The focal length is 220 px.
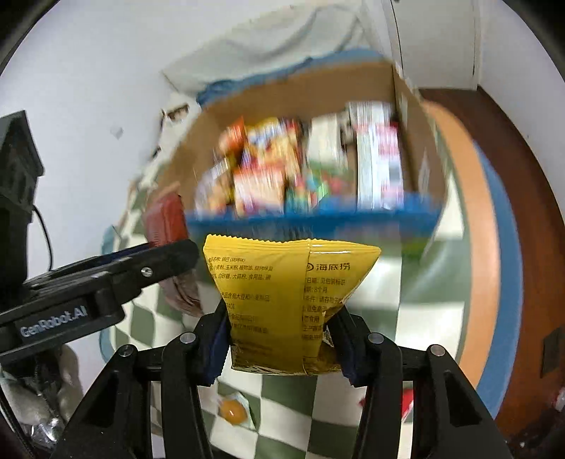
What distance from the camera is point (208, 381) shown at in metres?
0.062

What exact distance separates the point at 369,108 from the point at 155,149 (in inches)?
52.71

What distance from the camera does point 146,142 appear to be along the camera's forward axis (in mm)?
1079

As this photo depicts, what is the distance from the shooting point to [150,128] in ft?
3.600

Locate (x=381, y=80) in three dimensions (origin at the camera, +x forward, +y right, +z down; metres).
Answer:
(0.224, 0.143, -0.225)

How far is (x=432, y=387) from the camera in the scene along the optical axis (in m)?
0.045

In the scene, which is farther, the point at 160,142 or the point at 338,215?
the point at 160,142

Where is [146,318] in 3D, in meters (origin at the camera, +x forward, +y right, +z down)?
(0.343, -0.257, 0.153)

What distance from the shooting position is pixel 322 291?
82mm

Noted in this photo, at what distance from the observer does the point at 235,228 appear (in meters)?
0.213

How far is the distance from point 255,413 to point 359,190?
31.6cm

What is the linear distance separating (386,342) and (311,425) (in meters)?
0.219

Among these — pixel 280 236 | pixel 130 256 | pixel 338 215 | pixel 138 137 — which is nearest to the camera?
pixel 130 256

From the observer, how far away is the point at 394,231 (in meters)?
0.161

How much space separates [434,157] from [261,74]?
4.831 feet

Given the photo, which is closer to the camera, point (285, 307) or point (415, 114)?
point (285, 307)

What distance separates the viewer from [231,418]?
214 millimetres
